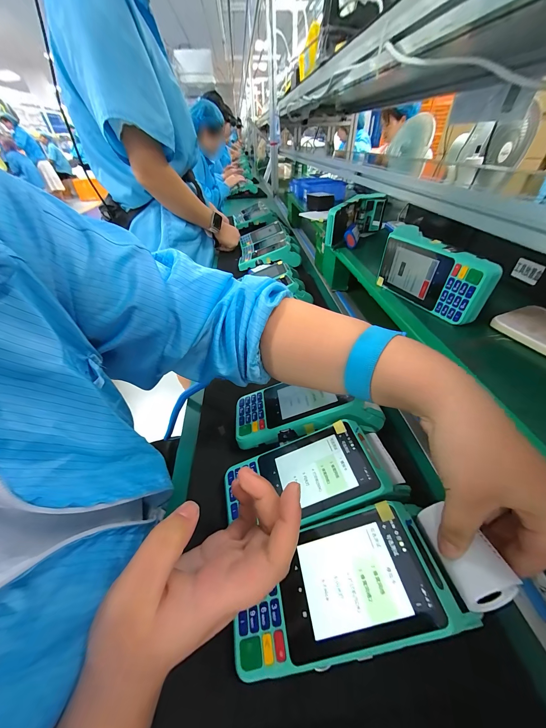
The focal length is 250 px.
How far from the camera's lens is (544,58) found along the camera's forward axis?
428 mm

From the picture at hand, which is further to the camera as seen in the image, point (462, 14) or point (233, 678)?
point (462, 14)

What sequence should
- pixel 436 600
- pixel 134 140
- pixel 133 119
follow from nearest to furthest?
1. pixel 436 600
2. pixel 133 119
3. pixel 134 140

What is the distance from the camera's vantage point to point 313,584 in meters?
0.183

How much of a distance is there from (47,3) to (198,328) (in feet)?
2.428

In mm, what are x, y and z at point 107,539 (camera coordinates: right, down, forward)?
(-118, 124, 179)

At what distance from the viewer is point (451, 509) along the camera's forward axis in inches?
6.53

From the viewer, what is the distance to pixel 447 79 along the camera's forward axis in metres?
0.640

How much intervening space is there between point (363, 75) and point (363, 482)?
0.658m

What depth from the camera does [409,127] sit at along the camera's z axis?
96.0 centimetres

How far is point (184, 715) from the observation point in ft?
0.546

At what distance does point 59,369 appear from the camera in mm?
160

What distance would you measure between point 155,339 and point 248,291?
0.300 ft

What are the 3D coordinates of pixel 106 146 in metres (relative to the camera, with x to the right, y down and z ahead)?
(-0.381, -0.497, 0.576)

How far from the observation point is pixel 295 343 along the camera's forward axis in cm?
21.9

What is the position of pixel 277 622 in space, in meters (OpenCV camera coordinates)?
(0.003, 0.179, 0.175)

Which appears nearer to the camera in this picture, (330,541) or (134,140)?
(330,541)

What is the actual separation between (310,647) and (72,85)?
3.089 ft

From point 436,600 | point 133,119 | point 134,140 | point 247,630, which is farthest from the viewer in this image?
point 134,140

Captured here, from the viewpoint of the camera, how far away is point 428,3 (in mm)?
263

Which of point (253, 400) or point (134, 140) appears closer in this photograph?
point (253, 400)

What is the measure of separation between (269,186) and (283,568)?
262.7cm

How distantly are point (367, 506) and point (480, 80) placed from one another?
0.977 metres
